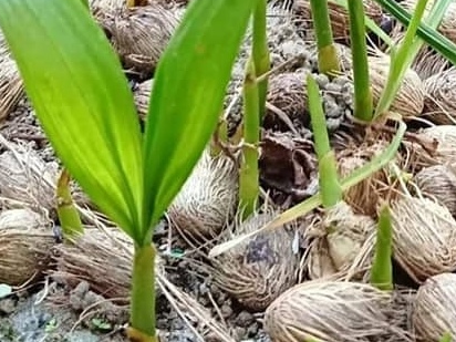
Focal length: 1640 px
How far is the palm seed husk at (332,325) located from the seedling at (106,97)? Reply in plain English.
Measured in 3D, the distance from the palm seed husk at (332,325) to the seedling at (106,97) is 8.6 cm.
depth from camera for the seedling at (106,97)
Reply in plain English.
In camera coordinates, the seedling at (106,97) has a depth of 34.6 cm.
